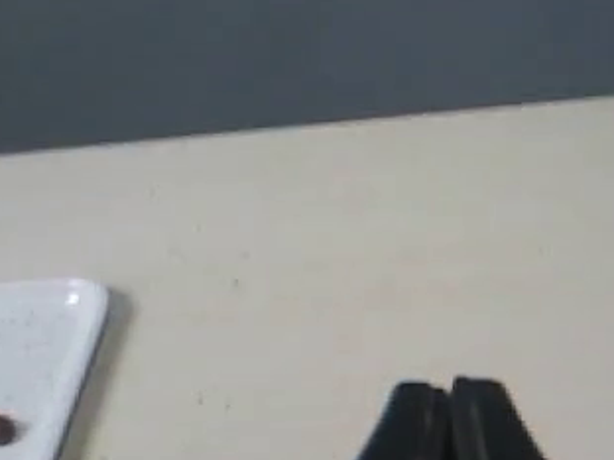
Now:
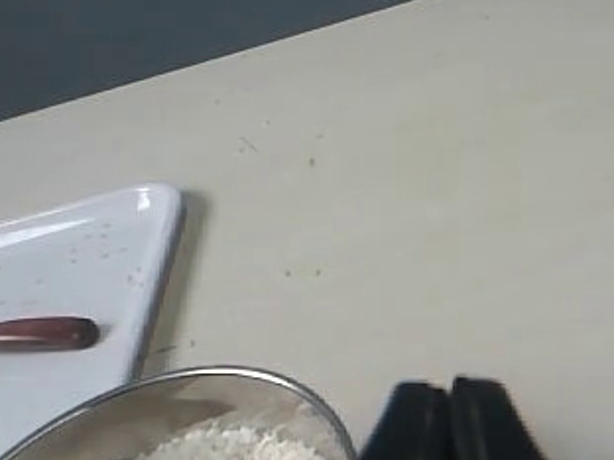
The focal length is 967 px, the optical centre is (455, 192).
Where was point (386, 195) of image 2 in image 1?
[301, 335]
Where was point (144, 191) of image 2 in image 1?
[74, 286]
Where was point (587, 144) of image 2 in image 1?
[484, 320]
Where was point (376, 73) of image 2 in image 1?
[306, 199]
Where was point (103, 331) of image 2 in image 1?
[20, 429]
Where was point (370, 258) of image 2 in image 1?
[279, 399]
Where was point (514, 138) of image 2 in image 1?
[422, 299]
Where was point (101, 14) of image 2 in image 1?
[40, 57]
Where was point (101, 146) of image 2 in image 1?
[32, 219]
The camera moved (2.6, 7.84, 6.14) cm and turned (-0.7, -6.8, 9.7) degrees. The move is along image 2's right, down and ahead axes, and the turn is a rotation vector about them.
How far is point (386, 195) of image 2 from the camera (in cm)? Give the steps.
Same point in image 1: (301, 335)
Lens distortion: small
Corrected for the turn = (301, 335) rotated by (0.7, 6.8, -9.7) degrees = (442, 336)
Parallax in y = 336 - 195 = 141 px
Pixels from centre = 336 - 192 = 144 px
Depth = (focal length * move down - pixels from centre * move ahead) / parallax = (967 * 7.84 - 144 * 6.14) / 141 = (7581.28 - 884.16) / 141 = 6697.12 / 141 = 47.5 cm
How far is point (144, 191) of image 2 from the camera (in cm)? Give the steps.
Same point in image 1: (74, 286)
Lens distortion: small
Corrected for the turn = (74, 286) rotated by (0.7, 6.8, -9.7) degrees = (220, 322)
Parallax in y = 322 - 191 = 131 px
Pixels from centre = 322 - 192 = 130 px
Depth = (focal length * move down - pixels from centre * move ahead) / parallax = (967 * 7.84 - 130 * 6.14) / 131 = (7581.28 - 798.2) / 131 = 6783.08 / 131 = 51.8 cm
